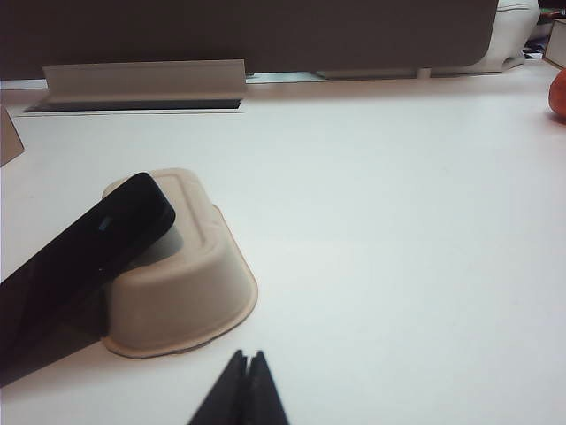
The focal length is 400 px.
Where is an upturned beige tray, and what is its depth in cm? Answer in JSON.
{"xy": [191, 283], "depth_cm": 26.4}
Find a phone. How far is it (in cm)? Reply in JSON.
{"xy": [85, 257], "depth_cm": 27.2}
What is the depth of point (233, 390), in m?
0.09
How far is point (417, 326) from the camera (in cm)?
27.6
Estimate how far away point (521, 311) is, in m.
0.28
